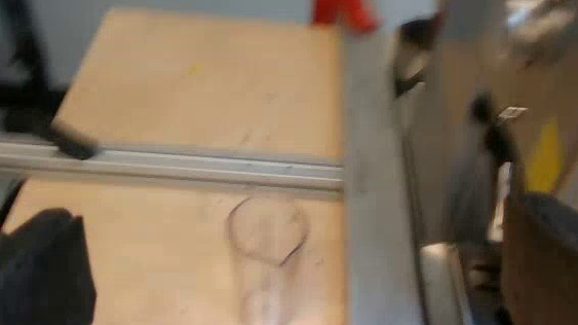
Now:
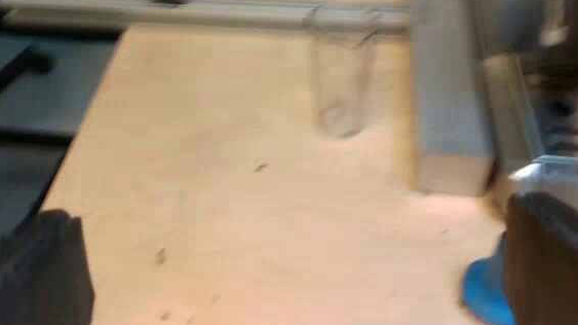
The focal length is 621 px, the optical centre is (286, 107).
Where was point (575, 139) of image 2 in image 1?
out of view
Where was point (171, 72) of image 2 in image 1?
hidden
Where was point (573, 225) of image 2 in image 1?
on the gripper
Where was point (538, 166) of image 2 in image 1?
out of view
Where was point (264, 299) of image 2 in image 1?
out of view
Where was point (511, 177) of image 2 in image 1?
out of view
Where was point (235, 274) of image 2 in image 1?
out of view
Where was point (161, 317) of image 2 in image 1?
out of view
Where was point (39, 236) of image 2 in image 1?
on the gripper
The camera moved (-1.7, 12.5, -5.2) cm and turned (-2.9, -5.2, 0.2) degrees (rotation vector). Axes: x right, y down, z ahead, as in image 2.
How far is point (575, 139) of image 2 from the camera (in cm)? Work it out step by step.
In image 1: out of view, so can't triangulate
Depth ≈ 45.3 cm
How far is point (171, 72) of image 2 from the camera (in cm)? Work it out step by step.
In image 1: hidden, so can't triangulate
Depth ≈ 59.2 cm
